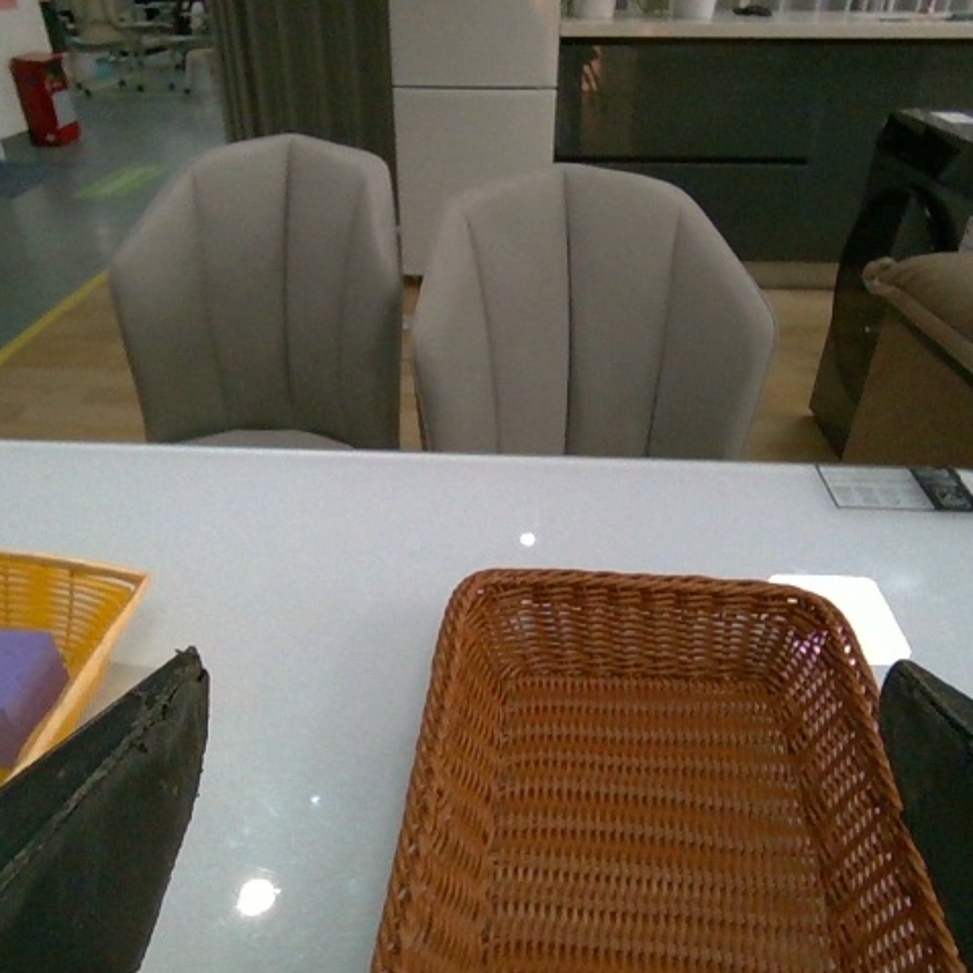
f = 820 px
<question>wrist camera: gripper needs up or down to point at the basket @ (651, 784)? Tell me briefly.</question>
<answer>Looks like down.</answer>
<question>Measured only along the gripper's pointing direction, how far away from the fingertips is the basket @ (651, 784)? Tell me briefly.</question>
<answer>About 251 mm, forward only.</answer>
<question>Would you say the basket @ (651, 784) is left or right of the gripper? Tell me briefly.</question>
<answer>Right, I think.</answer>
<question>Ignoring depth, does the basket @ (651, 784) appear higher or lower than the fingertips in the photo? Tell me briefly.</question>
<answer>In the photo, the basket @ (651, 784) appears lower than the fingertips.</answer>
